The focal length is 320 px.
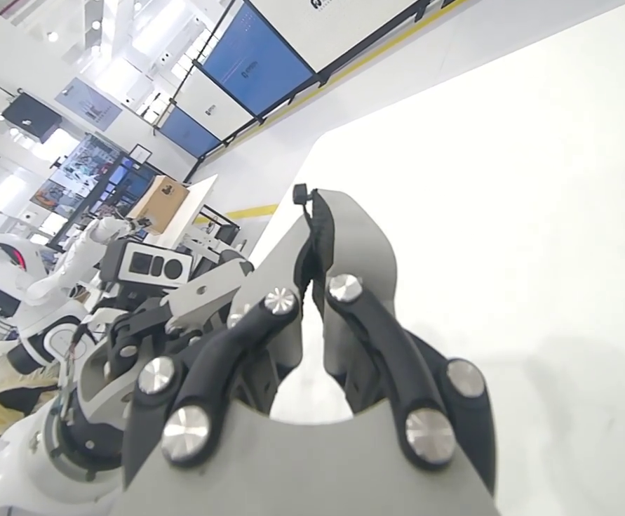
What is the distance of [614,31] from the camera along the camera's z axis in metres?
0.262

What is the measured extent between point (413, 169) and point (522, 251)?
0.662 ft

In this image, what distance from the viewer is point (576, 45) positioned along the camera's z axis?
0.951 ft

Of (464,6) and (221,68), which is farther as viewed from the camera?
(221,68)

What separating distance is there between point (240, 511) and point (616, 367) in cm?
23.4

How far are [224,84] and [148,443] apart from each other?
4.291m

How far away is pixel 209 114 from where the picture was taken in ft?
13.913

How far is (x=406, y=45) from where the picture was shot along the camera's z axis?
83.17 inches

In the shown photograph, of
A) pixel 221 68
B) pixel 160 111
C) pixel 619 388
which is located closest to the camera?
pixel 619 388

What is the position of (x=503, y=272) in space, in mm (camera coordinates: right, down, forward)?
(164, 11, 259)

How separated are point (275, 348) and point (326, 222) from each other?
0.160 ft

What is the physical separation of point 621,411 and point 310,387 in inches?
10.44

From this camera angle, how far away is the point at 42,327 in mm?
1215

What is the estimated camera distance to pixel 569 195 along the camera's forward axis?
240 millimetres

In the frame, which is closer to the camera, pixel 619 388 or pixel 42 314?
pixel 619 388

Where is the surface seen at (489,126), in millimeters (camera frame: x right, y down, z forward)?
(213, -158, 338)

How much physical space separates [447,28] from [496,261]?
2.302 m

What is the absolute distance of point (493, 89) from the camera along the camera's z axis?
1.179 feet

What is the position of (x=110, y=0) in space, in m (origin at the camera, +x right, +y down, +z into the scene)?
(-2.848, -3.662, 4.136)

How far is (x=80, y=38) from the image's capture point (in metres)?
4.301

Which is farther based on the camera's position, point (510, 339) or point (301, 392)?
point (301, 392)

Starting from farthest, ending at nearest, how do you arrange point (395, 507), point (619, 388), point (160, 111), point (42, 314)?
point (160, 111)
point (42, 314)
point (619, 388)
point (395, 507)

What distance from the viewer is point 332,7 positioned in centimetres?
232.3
